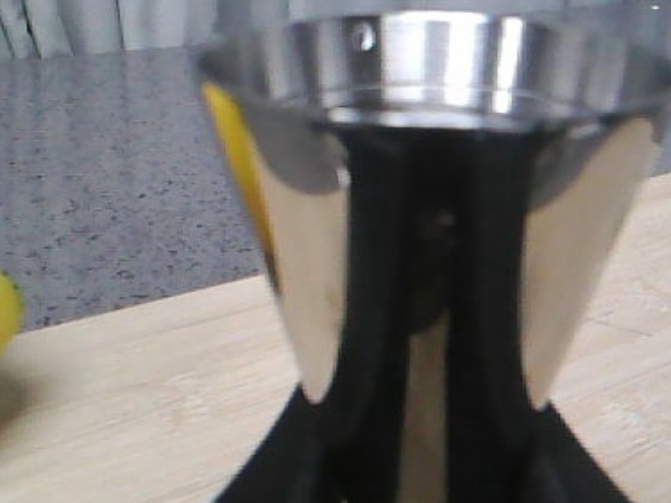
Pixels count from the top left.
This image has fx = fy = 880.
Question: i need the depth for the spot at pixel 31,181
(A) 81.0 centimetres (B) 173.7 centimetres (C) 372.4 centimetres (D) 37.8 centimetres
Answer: D

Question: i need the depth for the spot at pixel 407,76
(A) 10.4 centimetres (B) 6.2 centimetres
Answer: A

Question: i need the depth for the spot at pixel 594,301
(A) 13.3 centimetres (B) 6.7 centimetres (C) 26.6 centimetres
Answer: C

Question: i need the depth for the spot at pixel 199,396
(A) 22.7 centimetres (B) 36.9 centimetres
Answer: A

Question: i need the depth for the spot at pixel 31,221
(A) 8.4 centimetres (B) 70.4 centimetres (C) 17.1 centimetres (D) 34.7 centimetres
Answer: D

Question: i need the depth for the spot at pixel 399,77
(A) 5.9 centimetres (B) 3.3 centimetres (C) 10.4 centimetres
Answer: C

